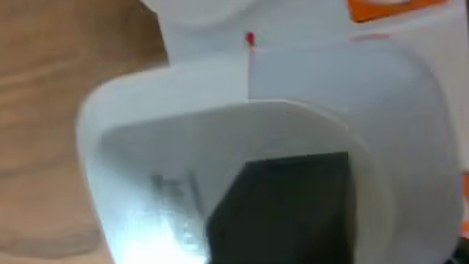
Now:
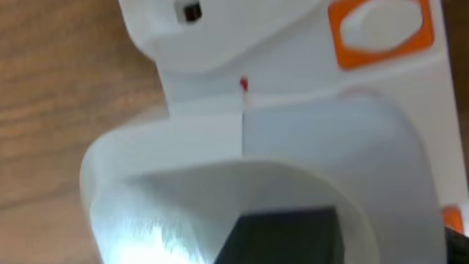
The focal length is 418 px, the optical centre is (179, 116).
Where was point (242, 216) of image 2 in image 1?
[247, 164]
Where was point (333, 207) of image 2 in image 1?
[346, 154]
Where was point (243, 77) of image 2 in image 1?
[249, 33]
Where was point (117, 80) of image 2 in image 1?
[118, 43]
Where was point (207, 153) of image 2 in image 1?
[211, 98]
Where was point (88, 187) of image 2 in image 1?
[84, 139]
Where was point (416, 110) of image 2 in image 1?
[432, 66]
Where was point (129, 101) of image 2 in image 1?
[129, 65]
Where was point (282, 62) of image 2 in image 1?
[291, 14]
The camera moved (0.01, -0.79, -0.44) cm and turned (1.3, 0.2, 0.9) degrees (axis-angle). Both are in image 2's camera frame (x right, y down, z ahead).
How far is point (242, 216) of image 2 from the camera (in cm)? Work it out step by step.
Match in image 1: (247, 164)
Lens distortion: small
Corrected for the turn = (247, 164) rotated by (-1.3, -0.2, -0.9) degrees = (247, 173)
Parallax in y = 173 - 216 = -43 px
Pixels from centre = 173 - 116 = 57 px
Depth = (focal length * move down - pixels from centre * move ahead) / parallax = (418 * (-0.79) - 57 * (-0.44)) / (-43) = (-330.22 - (-25.08)) / (-43) = -305.14 / (-43) = 7.1 cm
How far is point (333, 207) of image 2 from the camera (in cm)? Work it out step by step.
Match in image 1: (346, 154)
Lens distortion: small
Corrected for the turn = (346, 154) rotated by (-1.3, -0.2, -0.9) degrees = (345, 161)
Parallax in y = 161 - 207 = -46 px
Pixels from centre = 161 - 116 = 45 px
Depth = (focal length * move down - pixels from centre * move ahead) / parallax = (418 * (-0.79) - 45 * (-0.44)) / (-46) = (-330.22 - (-19.8)) / (-46) = -310.42 / (-46) = 6.7 cm
